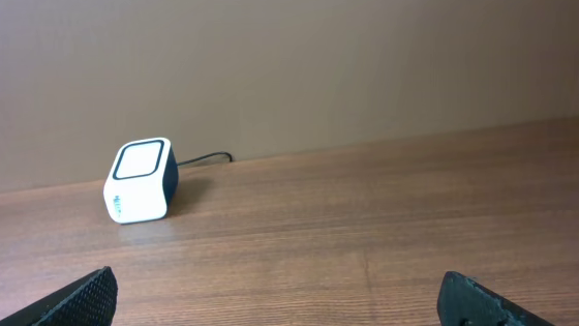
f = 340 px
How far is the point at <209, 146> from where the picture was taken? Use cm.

63.4

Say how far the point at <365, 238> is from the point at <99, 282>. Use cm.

34.2

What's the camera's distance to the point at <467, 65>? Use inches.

22.7

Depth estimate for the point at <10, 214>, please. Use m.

0.571

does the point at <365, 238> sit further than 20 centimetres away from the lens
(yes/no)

Yes

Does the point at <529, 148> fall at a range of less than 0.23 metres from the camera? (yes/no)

No

